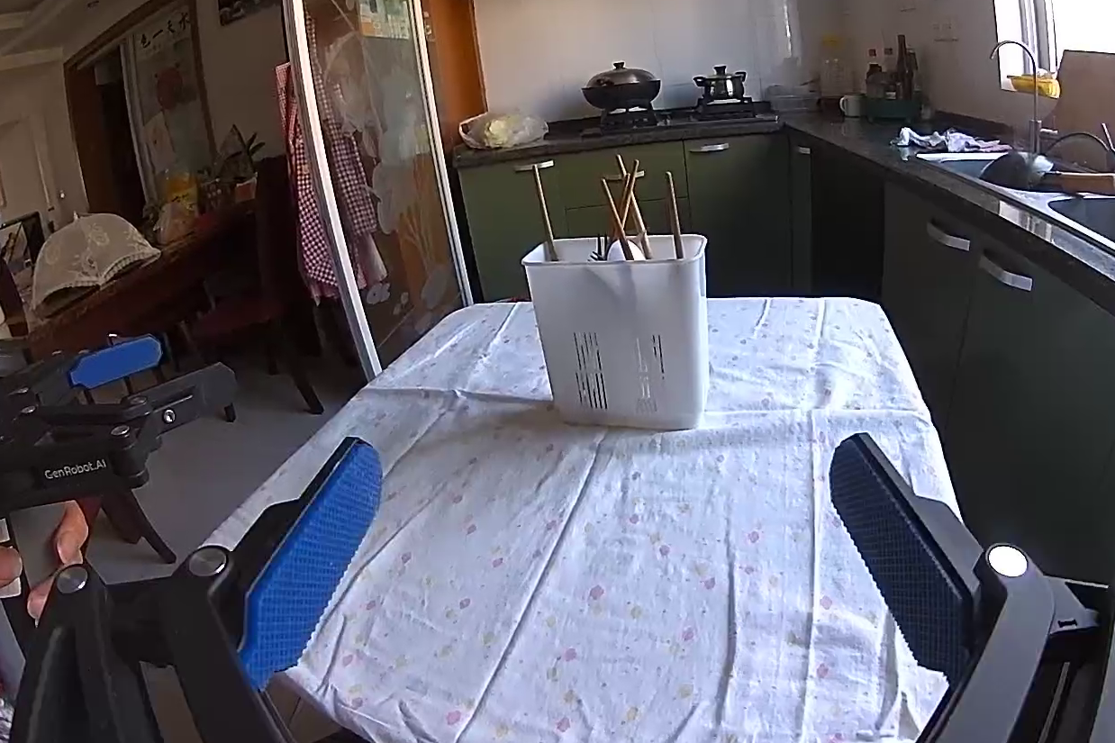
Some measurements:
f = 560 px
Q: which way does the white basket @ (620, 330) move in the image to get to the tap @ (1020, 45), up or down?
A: Up
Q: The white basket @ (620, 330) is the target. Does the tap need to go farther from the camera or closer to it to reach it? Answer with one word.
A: Closer
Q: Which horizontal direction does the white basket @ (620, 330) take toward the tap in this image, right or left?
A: Right
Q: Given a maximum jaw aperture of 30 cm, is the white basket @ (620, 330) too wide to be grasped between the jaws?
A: Nope
